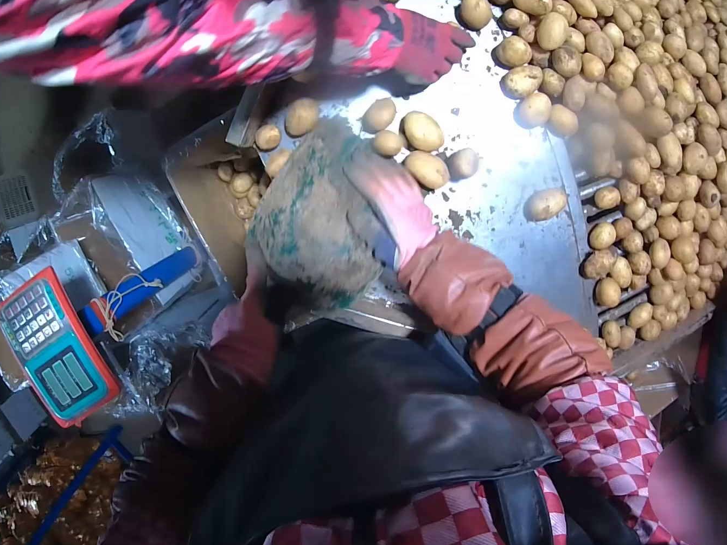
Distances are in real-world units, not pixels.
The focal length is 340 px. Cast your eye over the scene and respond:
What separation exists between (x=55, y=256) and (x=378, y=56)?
0.873 m

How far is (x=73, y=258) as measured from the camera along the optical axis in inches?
24.56

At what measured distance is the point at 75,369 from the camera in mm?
374

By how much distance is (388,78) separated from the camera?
1.342 feet

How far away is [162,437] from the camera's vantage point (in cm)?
29.1

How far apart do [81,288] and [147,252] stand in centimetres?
23.0

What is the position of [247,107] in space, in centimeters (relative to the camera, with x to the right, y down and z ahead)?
(-15.5, -22.2, 38.9)

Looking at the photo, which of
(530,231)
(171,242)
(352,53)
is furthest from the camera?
(171,242)

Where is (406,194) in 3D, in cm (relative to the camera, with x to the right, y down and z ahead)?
(5.2, -9.4, 39.5)

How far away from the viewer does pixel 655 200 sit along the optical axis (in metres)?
0.397

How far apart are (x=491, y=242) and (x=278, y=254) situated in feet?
1.045

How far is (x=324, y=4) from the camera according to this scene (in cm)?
24.0

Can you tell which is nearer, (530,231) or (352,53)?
(352,53)

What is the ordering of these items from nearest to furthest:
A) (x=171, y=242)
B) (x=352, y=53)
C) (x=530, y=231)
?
(x=352, y=53), (x=530, y=231), (x=171, y=242)

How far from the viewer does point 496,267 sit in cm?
35.7

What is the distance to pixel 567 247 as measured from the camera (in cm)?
47.8

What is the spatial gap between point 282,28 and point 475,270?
0.308 metres

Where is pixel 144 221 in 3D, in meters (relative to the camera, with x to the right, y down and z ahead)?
(-0.620, -0.144, 0.790)

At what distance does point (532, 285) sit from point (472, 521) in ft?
1.531

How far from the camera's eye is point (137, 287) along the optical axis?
1.950ft

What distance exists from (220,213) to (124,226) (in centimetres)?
30.2

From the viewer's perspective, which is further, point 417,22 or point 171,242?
point 171,242
